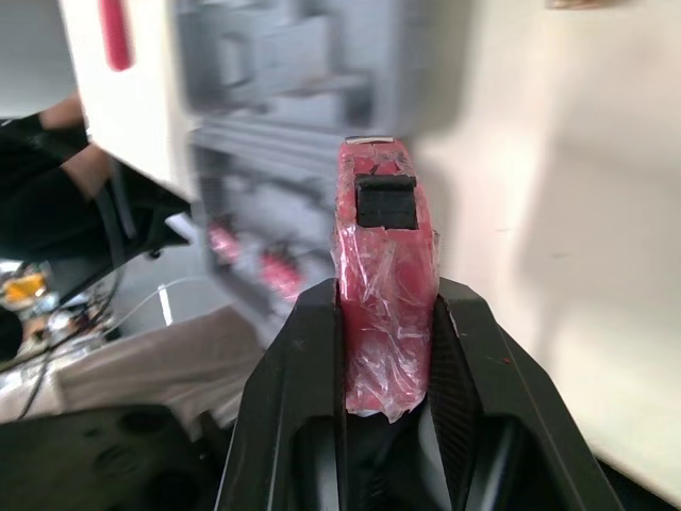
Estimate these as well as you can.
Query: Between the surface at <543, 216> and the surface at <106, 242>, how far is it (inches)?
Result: 38.3
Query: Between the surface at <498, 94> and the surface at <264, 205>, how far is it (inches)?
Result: 6.0
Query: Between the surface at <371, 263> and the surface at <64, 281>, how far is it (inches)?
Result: 40.6
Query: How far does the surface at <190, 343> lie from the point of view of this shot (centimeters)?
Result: 89.3
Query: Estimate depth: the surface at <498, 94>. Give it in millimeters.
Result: 126
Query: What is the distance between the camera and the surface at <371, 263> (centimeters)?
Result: 7.5
